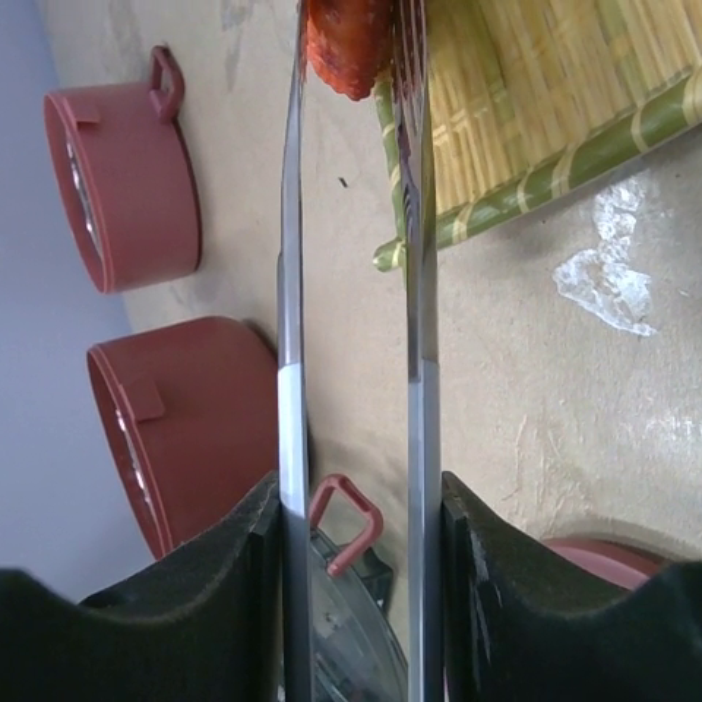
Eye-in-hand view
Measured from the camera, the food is sixteen centimetres away.
